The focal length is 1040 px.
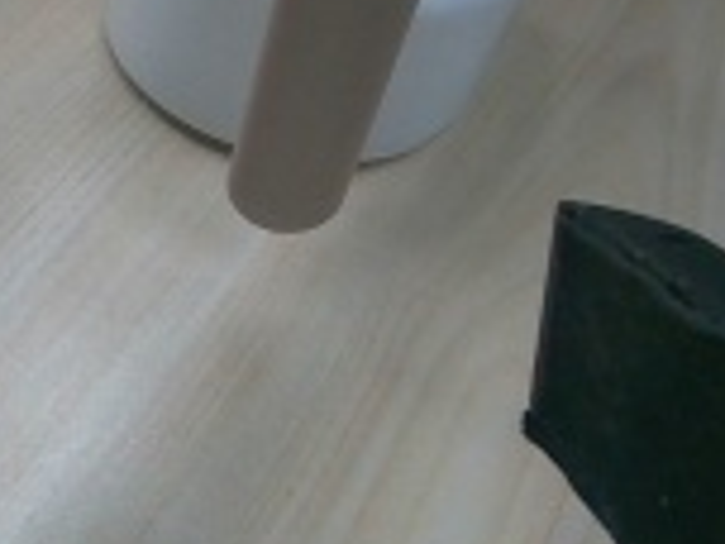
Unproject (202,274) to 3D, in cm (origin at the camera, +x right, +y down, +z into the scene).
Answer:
(-2.8, 0.1, 18.1)

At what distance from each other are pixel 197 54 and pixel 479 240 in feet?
0.205

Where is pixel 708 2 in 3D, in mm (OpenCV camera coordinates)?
(81, -66, 272)

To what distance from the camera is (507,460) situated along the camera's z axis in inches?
6.90

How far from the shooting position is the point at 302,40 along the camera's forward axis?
13.6 cm

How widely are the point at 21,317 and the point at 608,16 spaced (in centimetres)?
16.1

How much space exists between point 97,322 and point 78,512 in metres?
0.034

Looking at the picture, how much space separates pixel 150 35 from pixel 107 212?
0.115ft

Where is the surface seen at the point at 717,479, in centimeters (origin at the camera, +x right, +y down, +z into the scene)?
(2.5, 1.5, 8.5)

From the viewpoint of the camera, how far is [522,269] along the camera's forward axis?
20.1 centimetres

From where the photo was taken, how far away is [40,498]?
0.148 metres

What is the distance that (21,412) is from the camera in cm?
15.5

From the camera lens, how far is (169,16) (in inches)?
7.21

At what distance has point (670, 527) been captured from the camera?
90 millimetres

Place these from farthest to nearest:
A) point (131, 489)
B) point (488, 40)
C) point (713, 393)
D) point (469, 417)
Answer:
point (488, 40) > point (469, 417) > point (131, 489) > point (713, 393)

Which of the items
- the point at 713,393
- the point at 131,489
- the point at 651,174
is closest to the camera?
the point at 713,393

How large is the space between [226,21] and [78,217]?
0.143ft

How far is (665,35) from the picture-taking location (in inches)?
10.21

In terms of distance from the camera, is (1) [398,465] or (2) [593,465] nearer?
(2) [593,465]

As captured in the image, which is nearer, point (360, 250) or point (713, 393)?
point (713, 393)

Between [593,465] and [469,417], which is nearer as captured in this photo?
[593,465]

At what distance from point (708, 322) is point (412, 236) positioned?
116 mm

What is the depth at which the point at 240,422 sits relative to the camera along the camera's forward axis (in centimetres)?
16.5
